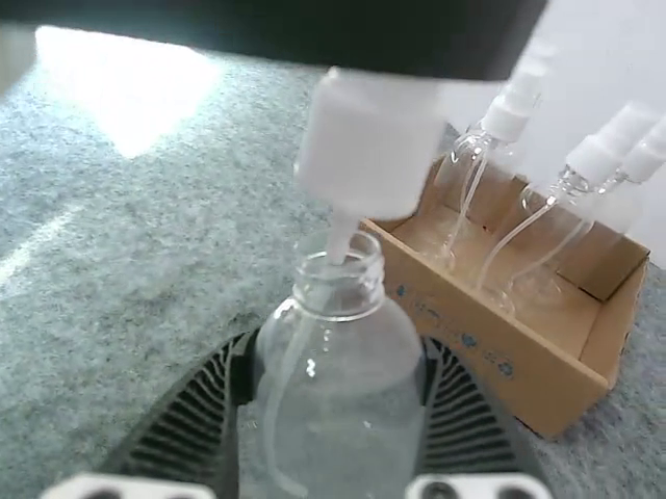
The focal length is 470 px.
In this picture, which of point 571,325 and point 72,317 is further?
point 571,325

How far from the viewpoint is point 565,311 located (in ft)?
1.11

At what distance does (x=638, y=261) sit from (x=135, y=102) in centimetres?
40.6

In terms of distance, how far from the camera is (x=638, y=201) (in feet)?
1.41

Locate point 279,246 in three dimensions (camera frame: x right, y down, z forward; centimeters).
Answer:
(-4.2, -0.2, 30.9)

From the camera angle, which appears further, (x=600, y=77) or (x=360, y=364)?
(x=600, y=77)

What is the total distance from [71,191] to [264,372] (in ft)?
0.82

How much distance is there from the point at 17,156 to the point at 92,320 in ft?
0.49

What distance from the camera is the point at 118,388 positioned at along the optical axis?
0.21 metres

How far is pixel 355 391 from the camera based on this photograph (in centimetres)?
10.6

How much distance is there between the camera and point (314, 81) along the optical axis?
52.8cm

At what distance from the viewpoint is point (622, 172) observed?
27.3cm

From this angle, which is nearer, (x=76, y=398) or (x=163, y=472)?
(x=163, y=472)

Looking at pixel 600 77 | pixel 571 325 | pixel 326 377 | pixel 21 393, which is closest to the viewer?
pixel 326 377

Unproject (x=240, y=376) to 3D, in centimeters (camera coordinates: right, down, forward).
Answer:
(-2.3, 2.9, 10.7)

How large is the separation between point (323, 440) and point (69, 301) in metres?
0.18

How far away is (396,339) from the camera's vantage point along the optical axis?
0.11 m

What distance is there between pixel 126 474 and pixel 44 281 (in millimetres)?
207

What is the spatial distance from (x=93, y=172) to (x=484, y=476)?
12.51 inches

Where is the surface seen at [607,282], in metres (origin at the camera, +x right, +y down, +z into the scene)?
(0.193, 0.023, 0.344)

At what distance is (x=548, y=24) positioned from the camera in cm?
43.6

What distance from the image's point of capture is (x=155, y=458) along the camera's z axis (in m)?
0.08

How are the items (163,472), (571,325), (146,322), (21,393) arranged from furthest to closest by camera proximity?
(571,325) > (146,322) > (21,393) > (163,472)
